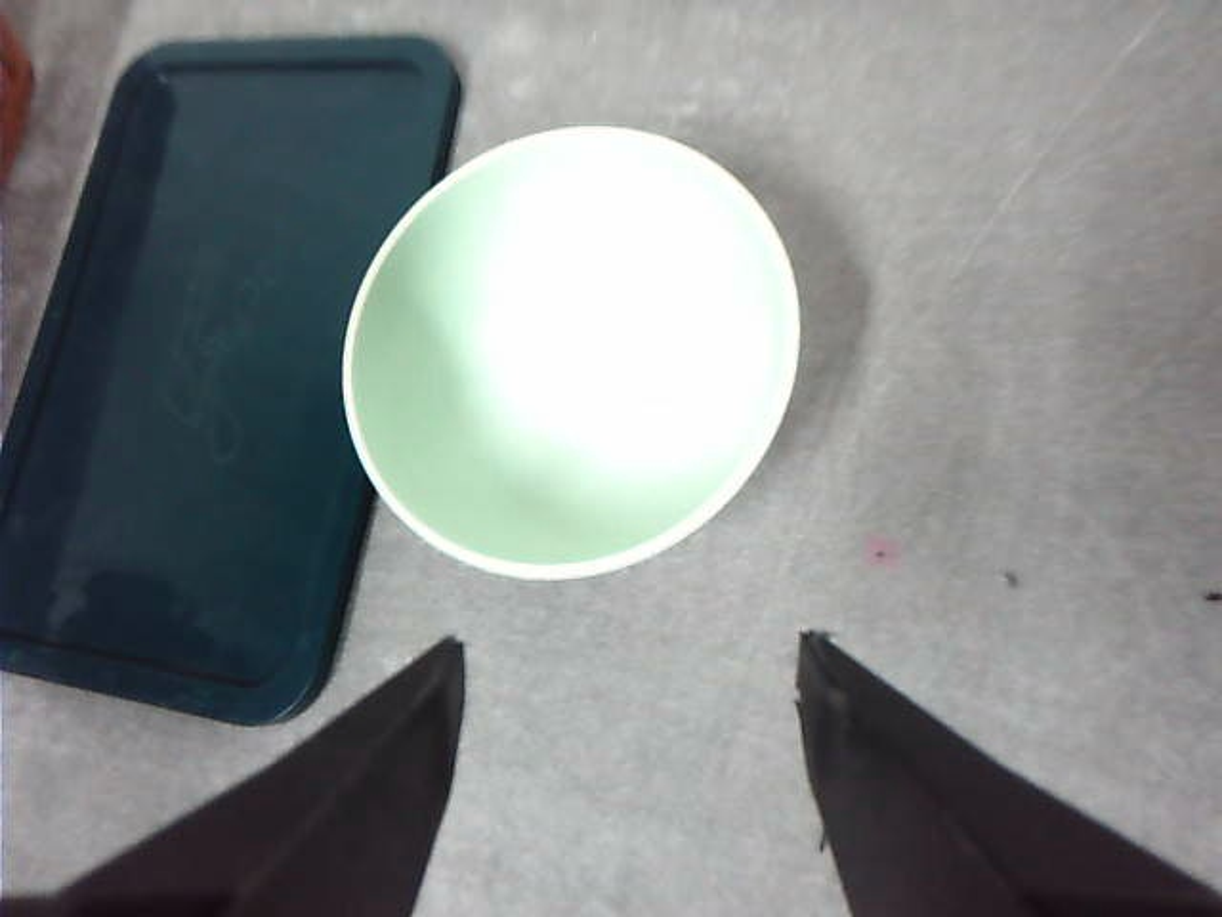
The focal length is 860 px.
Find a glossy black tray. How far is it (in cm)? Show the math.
Position in the image: (197, 363)
Edge pixels: (139, 699), (283, 38)
Apparent size = sqrt((283 - 139)**2 + (699 - 38)**2) = 677 px
Physical size ~ 26.5 cm
Distance = focal length * physical size / apparent size = 860 * 26.5 / 677 = 33.7 cm
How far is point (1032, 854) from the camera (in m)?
0.072
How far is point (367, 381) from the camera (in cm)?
26.6
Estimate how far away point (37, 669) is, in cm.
31.7
